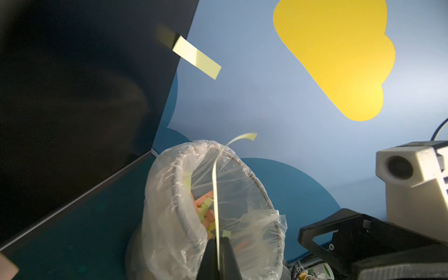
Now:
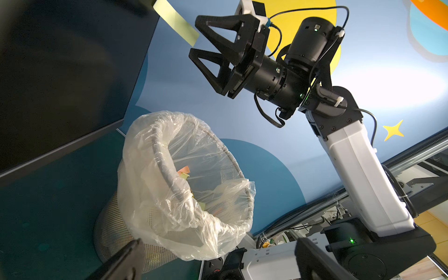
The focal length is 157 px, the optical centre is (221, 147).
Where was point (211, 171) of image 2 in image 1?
[237, 197]
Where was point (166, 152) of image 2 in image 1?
[185, 192]
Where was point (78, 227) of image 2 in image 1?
[112, 249]
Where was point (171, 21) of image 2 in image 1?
[193, 59]
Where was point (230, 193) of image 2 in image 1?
[257, 225]
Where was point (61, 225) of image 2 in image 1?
[98, 247]
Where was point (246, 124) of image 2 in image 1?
[275, 142]
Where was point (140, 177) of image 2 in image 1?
[159, 220]
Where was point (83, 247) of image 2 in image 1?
[115, 270]
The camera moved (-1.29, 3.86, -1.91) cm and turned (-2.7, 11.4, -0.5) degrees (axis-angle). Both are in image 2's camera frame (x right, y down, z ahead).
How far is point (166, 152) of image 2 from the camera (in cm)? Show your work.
In image 1: (185, 192)
Lens distortion: small
With the camera's turn undone = (185, 192) rotated by (2.7, -11.4, 0.5) degrees = (150, 186)
Parallax in y = 186 - 152 = 34 px
Pixels from centre = 186 - 147 = 39 px
Depth = (focal length * move down - pixels from centre * move ahead) / parallax = (157 * 3.86 - 39 * (-1.91)) / 34 = (606.02 - (-74.49)) / 34 = 680.51 / 34 = 20.0 cm
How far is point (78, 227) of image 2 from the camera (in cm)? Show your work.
In image 1: (112, 249)
Lens distortion: small, but non-square pixels can throw off triangulation
Estimated depth ~ 30.4 cm
